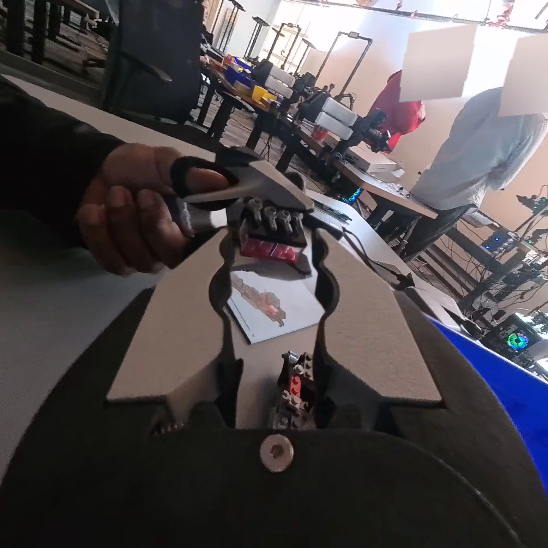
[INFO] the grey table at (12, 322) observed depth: 0.18 m
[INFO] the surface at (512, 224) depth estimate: 2.99 m
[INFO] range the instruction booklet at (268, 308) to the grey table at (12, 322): 0.20 m
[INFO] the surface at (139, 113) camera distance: 1.31 m
